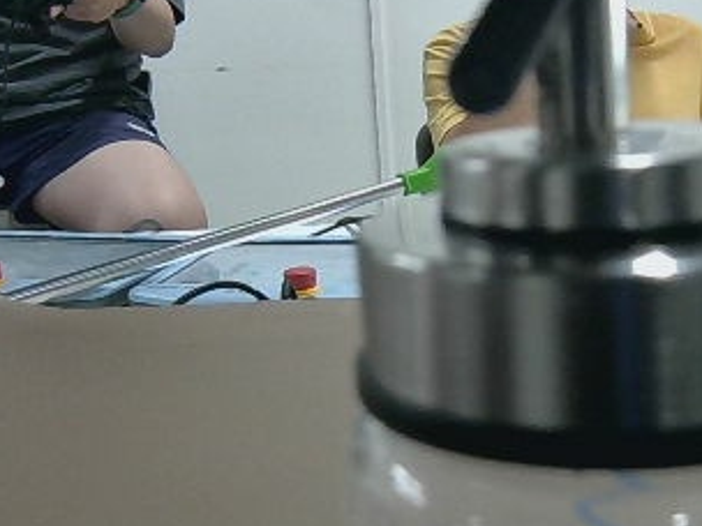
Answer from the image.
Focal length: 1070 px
1. At what distance from the camera does the surface at (160,275) appear in cm? No need to be exact.
Measured from the camera, the surface at (160,275) is 104 centimeters away.
2. Please report the distance between the lens and the surface at (151,264). In cm, please. No need to be exact.
The surface at (151,264) is at a depth of 102 centimeters.
3. farther from camera: the surface at (502,289) or the surface at (174,335)?
Between the surface at (174,335) and the surface at (502,289), the one that lies farther from the camera is the surface at (174,335).
4. If you stretched a string from the surface at (659,464) straight to the surface at (160,275), how long would it be in cm? No need to be exact.
The estimated distance from the surface at (160,275) to the surface at (659,464) is 91 centimeters.
5. Depth reading at the surface at (269,321) in cm? No need to be exact.
From the viewpoint of this photo, the surface at (269,321) is 64 centimeters away.
